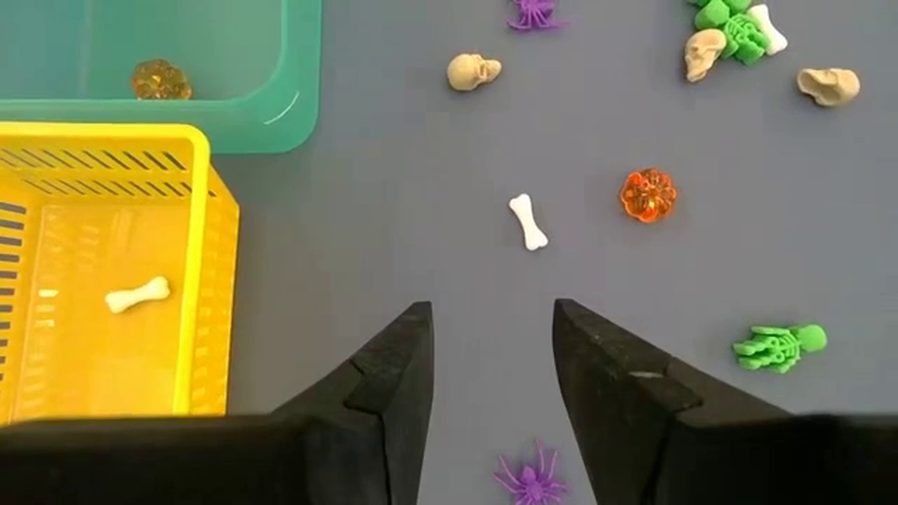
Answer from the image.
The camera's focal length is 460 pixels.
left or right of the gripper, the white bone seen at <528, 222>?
right
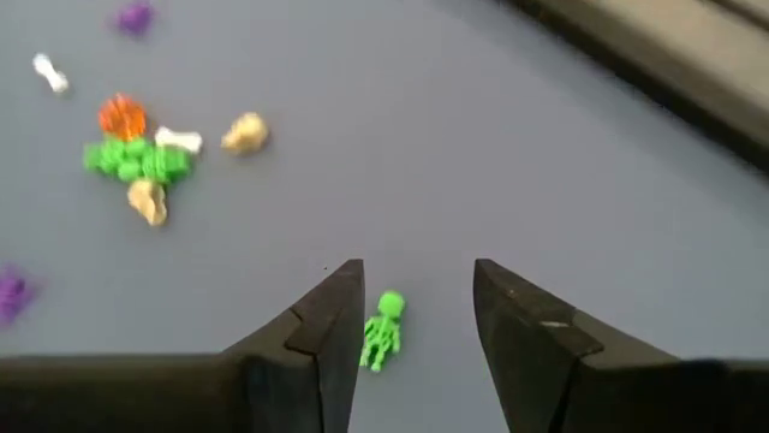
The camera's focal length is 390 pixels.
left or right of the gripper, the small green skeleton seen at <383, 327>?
left
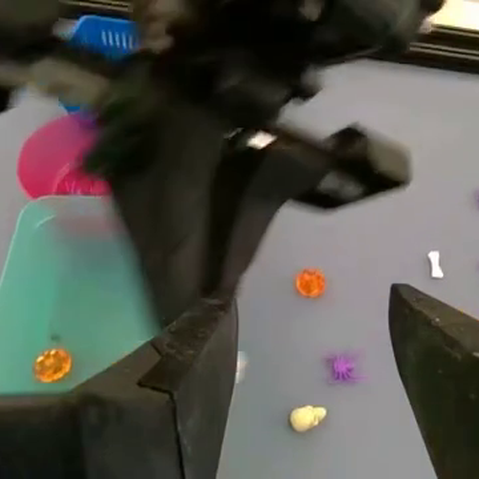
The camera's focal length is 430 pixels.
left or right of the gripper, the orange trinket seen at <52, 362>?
left
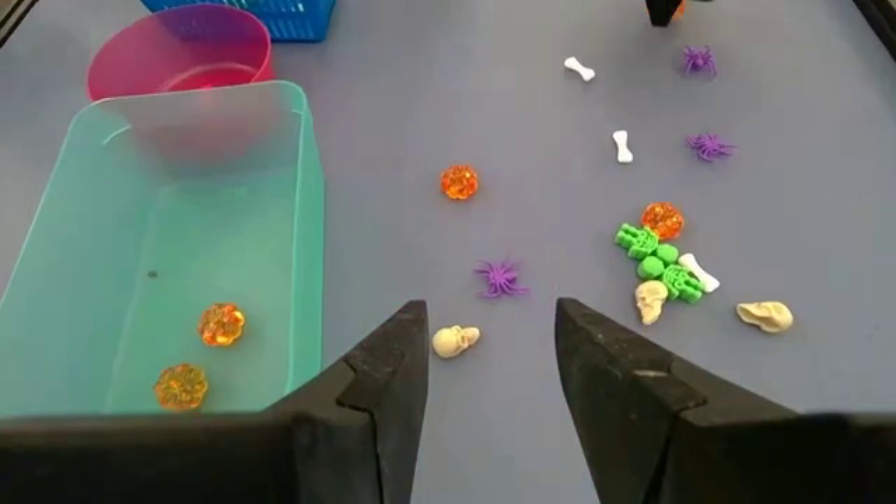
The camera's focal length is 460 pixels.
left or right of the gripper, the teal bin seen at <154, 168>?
left
